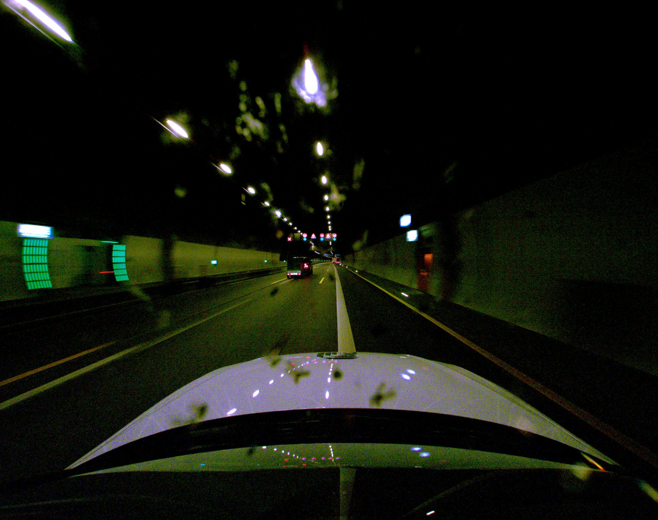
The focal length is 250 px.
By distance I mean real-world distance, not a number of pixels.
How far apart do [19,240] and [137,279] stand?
5862 mm

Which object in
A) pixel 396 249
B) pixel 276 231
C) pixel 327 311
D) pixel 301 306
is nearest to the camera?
pixel 327 311

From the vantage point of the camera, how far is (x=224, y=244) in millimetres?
27394

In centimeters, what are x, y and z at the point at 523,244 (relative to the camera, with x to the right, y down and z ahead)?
(426, -31, 551)

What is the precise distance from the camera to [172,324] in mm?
6065

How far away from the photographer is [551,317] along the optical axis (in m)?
4.68

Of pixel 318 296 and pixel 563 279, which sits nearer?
pixel 563 279

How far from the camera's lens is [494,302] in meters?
6.37

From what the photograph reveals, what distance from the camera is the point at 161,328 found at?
5631 millimetres

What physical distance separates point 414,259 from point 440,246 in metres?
3.49

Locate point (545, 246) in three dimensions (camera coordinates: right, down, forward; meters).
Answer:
(4.26, -0.24, 4.94)

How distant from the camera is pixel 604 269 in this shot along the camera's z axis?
12.7 ft

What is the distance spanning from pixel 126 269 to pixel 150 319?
11072 millimetres

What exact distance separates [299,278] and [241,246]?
623 inches

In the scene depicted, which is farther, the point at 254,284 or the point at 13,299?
the point at 254,284

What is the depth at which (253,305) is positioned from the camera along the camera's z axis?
836cm

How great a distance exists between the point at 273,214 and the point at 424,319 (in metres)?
28.5

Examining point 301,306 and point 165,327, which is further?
point 301,306

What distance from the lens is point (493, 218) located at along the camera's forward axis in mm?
6371

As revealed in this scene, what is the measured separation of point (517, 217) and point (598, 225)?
5.53 feet

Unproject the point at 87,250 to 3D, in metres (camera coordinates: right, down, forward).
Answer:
(-13.03, -0.43, 13.06)

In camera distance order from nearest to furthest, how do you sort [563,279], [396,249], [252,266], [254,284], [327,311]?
[563,279], [327,311], [254,284], [396,249], [252,266]

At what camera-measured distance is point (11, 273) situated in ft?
31.4
